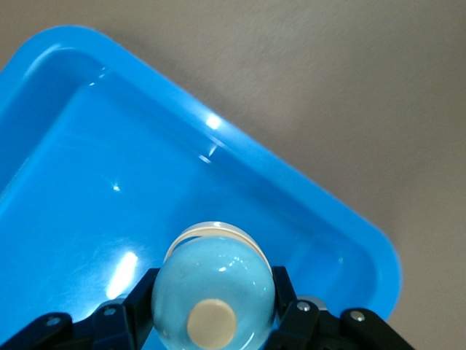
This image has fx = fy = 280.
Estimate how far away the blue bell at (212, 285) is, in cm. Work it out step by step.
True size ≈ 5.5 cm
Opposite edges: (153, 285), (274, 285)
Size in the image = 274 - 153 = 121 px
Distance = focal length × true size / size in the image = 280 × 5.5 / 121 = 12.7 cm
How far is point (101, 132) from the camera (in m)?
0.19
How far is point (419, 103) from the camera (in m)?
0.20
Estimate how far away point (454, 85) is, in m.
0.20
